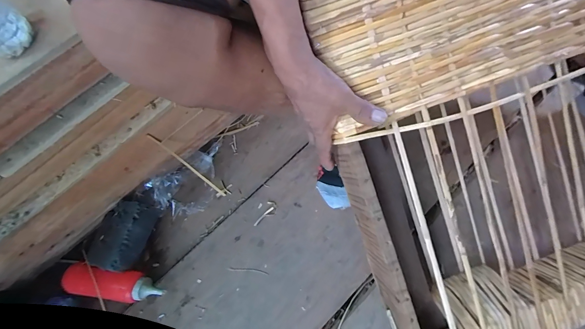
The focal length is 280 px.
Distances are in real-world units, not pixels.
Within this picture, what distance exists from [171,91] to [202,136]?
0.313 metres

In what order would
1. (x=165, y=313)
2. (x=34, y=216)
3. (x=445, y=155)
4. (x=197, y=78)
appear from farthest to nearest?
(x=445, y=155), (x=165, y=313), (x=34, y=216), (x=197, y=78)

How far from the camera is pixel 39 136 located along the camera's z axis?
1.082ft

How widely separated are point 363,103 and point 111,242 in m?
0.482

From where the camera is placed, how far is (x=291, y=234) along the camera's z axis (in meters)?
0.519

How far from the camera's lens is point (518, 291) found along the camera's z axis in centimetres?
38.4

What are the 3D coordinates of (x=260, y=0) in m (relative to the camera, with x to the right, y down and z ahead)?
(-0.028, -0.147, 0.248)

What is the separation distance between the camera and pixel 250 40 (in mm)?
291

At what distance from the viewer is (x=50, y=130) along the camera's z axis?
33.3 centimetres

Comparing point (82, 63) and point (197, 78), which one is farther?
point (82, 63)

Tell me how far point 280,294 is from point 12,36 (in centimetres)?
48.1

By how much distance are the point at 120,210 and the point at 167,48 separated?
386mm

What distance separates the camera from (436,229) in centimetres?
49.5

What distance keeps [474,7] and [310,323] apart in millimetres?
502

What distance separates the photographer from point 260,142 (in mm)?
600

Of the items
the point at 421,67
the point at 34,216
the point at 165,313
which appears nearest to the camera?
the point at 421,67

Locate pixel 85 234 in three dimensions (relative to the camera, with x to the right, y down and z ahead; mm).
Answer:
(-396, 134, 530)

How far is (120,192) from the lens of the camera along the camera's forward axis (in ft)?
1.627

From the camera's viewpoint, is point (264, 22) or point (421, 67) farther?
point (421, 67)

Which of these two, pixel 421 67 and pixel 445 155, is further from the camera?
pixel 445 155

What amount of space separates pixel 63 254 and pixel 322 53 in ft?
1.941

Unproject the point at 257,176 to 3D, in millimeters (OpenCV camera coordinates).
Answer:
(-72, 25, 566)

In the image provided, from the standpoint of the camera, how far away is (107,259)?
469mm
